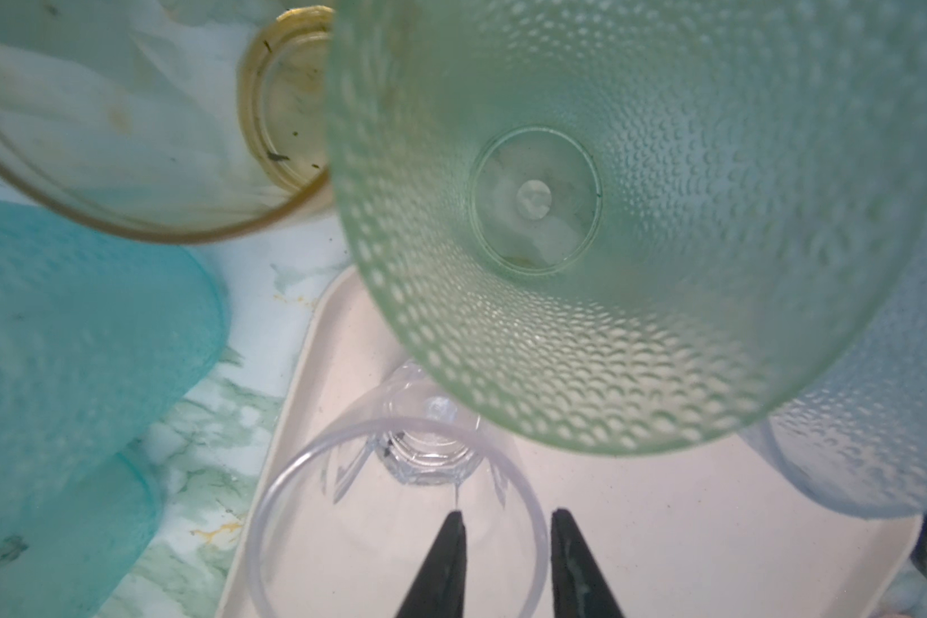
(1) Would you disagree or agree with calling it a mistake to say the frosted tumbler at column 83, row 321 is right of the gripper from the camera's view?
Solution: agree
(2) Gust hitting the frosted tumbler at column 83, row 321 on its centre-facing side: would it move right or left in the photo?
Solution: left
